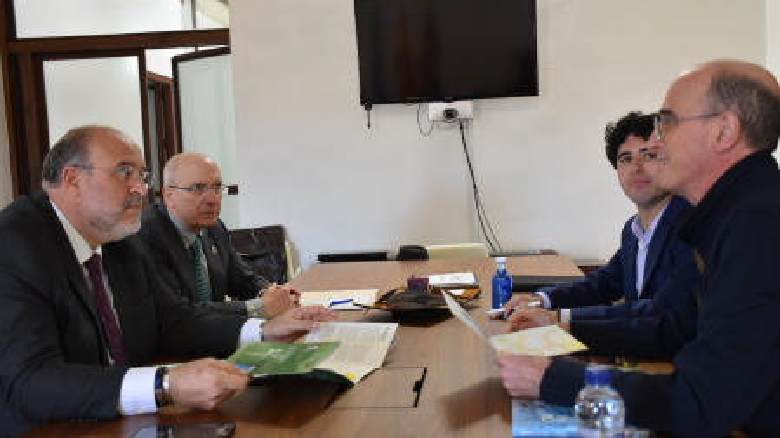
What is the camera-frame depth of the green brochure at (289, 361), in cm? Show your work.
Opposite edges: (226, 358), (326, 358)
Physical size across the line of sight: about 24.2 cm
Size in the image = 326 - 226 = 100 px
Focal length: about 630 px
Distance = focal length * physical size / size in the image = 630 * 24.2 / 100 = 152.5 cm
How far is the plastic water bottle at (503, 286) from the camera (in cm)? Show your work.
Opposite edges: (501, 257), (501, 307)
Physical size across the line of sight: about 18.4 cm
Size in the image = 307 - 257 = 50 px
Distance = focal length * physical size / size in the image = 630 * 18.4 / 50 = 231.8 cm
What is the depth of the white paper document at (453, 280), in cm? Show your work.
Opposite edges: (428, 281), (476, 278)
Physical size across the line of sight: about 22.2 cm
Size in the image = sqrt((476 - 428)^2 + (281 - 278)^2) = 48 px
Distance = focal length * physical size / size in the image = 630 * 22.2 / 48 = 291.4 cm
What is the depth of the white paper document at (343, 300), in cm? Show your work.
Opposite edges: (299, 302), (377, 298)
Physical size across the line of sight: about 32.7 cm
Size in the image = sqrt((377 - 299)^2 + (302 - 298)^2) = 78 px
Distance = focal length * physical size / size in the image = 630 * 32.7 / 78 = 264.1 cm
